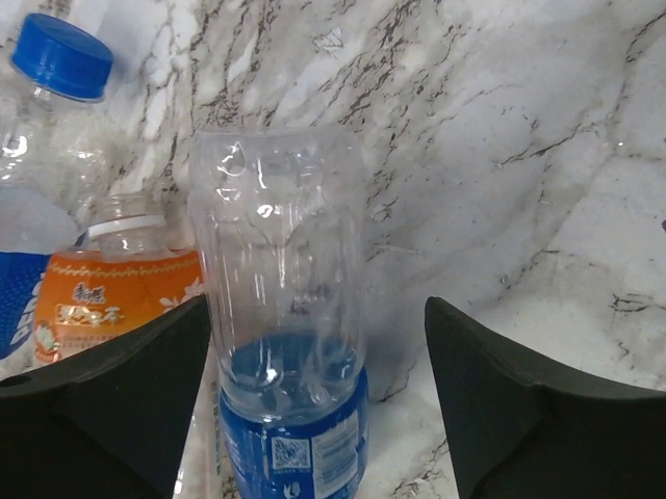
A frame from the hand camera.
What's the range from the camera to the blue-capped bottle seen at column 60, row 57? 14.6 centimeters
Camera-to-blue label seen at column 295, row 450 range? 14.1 centimeters
Which has the larger distance to the camera, the orange-labelled bottle seen at column 116, row 296 or point column 367, row 300? point column 367, row 300
Which is further into the scene, point column 531, row 235 or point column 367, row 362? point column 367, row 362
Which is farther from the spot the photo was taken from, point column 287, row 218 or point column 153, row 445? point column 287, row 218
camera distance: point column 361, row 23 less than point column 213, row 158? yes
